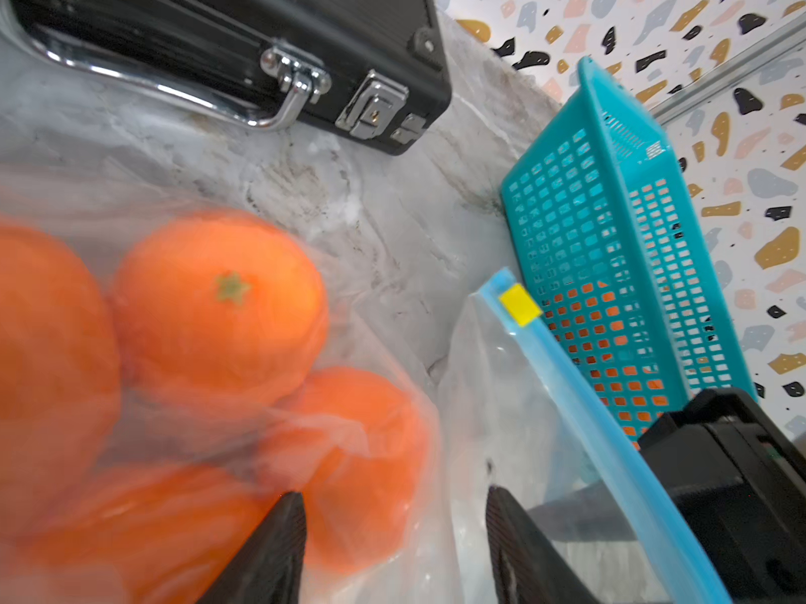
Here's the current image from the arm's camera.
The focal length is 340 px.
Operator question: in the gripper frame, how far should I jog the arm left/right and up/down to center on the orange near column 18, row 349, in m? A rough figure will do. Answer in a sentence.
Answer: In the gripper frame, pointing the fingers straight at the orange near column 18, row 349 calls for a shift of 0.10 meters left and 0.04 meters up.
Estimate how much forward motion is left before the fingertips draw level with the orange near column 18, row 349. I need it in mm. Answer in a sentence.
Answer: The forward offset of the orange near column 18, row 349 from the gripper's fingertips along the tool axis is 11 millimeters.
